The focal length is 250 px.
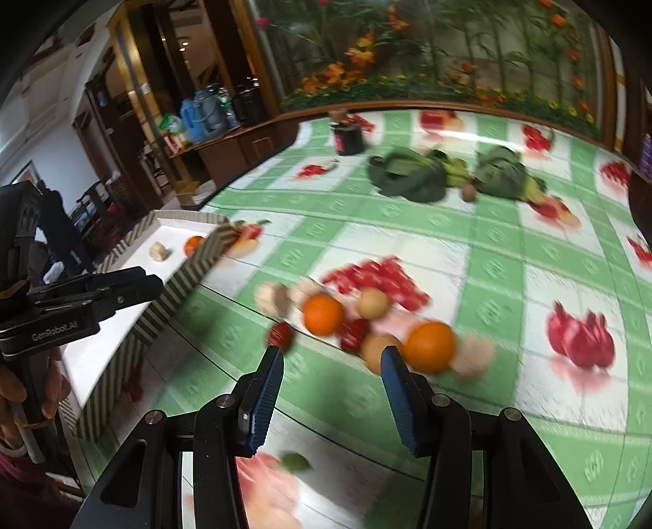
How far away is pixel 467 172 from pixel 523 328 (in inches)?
8.83

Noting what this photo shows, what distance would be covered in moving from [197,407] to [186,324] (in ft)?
0.32

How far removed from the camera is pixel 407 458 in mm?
119

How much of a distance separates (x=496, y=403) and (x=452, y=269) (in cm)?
11.9

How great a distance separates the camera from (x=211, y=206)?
405 millimetres

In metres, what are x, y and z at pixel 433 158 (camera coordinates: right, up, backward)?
(0.144, 0.179, -0.288)

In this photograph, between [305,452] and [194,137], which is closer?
[305,452]

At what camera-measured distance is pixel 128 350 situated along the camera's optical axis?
0.623 feet

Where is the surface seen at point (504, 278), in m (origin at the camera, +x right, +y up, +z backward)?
(0.155, 0.009, -0.180)

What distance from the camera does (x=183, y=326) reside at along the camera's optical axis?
0.23 m

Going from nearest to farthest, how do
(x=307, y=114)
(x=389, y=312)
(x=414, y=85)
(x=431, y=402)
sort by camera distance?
(x=431, y=402) → (x=389, y=312) → (x=414, y=85) → (x=307, y=114)

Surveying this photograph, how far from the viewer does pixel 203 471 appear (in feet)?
0.14

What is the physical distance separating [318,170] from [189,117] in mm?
1525

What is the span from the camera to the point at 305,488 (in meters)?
0.12

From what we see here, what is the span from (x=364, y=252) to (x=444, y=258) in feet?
0.25

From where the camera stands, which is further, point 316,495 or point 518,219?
point 518,219

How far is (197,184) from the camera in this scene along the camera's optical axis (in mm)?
1805

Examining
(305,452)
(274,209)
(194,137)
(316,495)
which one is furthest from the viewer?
(194,137)

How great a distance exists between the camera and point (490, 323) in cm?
16.0

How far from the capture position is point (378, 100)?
3.027 feet

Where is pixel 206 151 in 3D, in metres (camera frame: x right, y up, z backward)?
(-0.797, 0.910, -1.328)

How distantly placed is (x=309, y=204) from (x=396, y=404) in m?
0.29

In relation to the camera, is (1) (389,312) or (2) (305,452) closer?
(2) (305,452)
